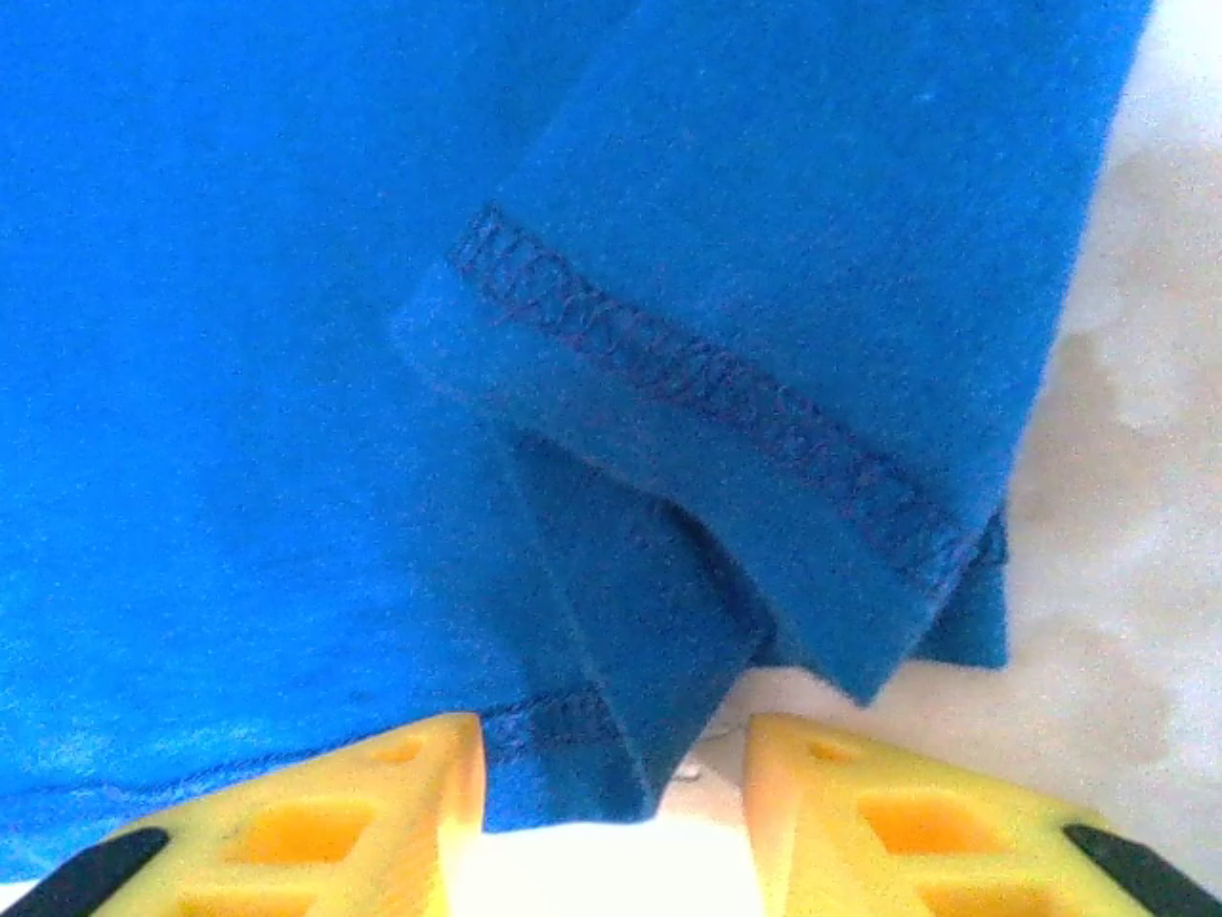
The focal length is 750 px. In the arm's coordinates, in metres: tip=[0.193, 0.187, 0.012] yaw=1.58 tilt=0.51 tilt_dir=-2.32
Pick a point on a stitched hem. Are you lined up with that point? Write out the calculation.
Stitched hem: pixel (676, 367)
Where the gripper would land: (622, 743)
Gap right in the picture ≈ 0.011 m
Gap up in the picture ≈ 0.047 m
Picture right, in the arm's axes = (cos(yaw), sin(yaw)) = (cos(1.58), sin(1.58)) = (-0.009, 1.000)
Picture up, in the arm's axes = (-sin(yaw), cos(yaw)) = (-1.000, -0.009)
Move = gap right * picture right + gap up * picture up = 0.011 * (-0.009, 1.000) + 0.047 * (-1.000, -0.009) = (-0.047, 0.011) m
Target = tip + move = (0.193, 0.187) + (-0.047, 0.011) = (0.146, 0.198) m
Distance to move = sqrt((-0.047)^2 + 0.011^2) = 0.048 m
Lined up (within 0.02 m)? 0.048 >= 0.02, so no
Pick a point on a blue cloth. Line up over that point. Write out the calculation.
Blue cloth: pixel (308, 524)
Where the gripper would land: (622, 743)
Gap right in the picture ≈ -0.048 m
Gap up in the picture ≈ 0.025 m
Picture right, in the arm's axes = (cos(yaw), sin(yaw)) = (cos(1.58), sin(1.58)) = (-0.009, 1.000)
Picture up, in the arm's axes = (-sin(yaw), cos(yaw)) = (-1.000, -0.009)
Move = gap right * picture right + gap up * picture up = -0.048 * (-0.009, 1.000) + 0.025 * (-1.000, -0.009) = (-0.025, -0.048) m
Target = tip + move = (0.193, 0.187) + (-0.025, -0.048) = (0.168, 0.139) m
Distance to move = sqrt((-0.025)^2 + (-0.048)^2) = 0.054 m
Lined up already (within 0.02 m)? 0.054 >= 0.02, so no
